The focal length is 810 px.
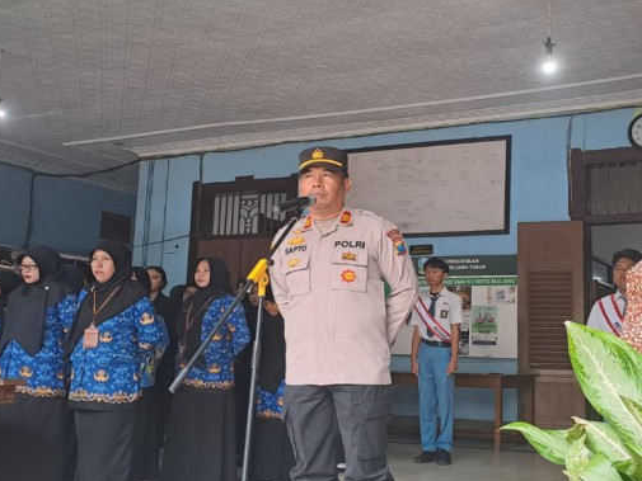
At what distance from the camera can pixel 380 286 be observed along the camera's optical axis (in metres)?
2.97

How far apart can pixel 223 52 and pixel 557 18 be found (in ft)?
8.27

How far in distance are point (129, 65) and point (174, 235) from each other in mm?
2967

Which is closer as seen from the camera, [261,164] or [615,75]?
[615,75]

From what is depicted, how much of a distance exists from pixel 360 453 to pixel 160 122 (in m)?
6.31

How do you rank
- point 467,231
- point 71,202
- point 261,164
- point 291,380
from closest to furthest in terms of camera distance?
point 291,380, point 467,231, point 261,164, point 71,202

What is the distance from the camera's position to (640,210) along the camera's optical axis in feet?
22.2

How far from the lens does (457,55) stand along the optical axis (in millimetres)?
6138

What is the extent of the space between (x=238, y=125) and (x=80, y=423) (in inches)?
183

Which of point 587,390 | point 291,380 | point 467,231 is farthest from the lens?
point 467,231

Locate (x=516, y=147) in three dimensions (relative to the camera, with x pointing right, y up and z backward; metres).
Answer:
(1.81, 0.86, -7.42)

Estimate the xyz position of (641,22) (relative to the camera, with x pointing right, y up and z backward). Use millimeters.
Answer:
(2176, 1486, -5411)

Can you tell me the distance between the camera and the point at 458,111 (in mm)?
7510

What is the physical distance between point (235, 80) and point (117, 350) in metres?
3.41

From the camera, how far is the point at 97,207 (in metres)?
11.1

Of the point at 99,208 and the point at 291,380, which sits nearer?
the point at 291,380

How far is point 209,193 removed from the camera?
9.24 meters

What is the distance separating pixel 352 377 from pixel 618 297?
354 cm

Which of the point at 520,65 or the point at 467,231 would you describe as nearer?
the point at 520,65

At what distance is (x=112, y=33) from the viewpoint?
605cm

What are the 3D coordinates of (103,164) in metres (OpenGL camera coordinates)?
(-2.75, 0.97, -10.43)

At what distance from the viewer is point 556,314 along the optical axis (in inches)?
275

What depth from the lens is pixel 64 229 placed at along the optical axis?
10605 millimetres
